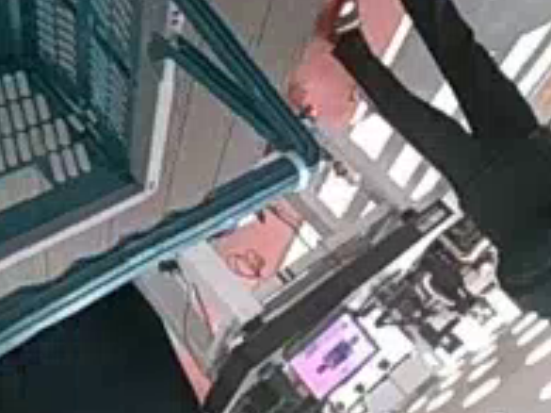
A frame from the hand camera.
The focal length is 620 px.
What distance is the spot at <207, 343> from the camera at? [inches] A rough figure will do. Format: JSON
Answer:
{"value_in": 95}
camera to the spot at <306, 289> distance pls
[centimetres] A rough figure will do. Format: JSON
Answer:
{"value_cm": 235}
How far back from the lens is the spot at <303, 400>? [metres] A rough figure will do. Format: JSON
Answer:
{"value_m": 2.29}
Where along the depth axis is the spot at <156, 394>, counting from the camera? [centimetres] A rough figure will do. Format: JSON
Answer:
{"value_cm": 253}
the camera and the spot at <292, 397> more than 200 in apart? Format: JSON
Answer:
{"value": false}
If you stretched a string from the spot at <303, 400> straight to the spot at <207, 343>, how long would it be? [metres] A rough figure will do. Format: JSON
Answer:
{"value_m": 0.43}
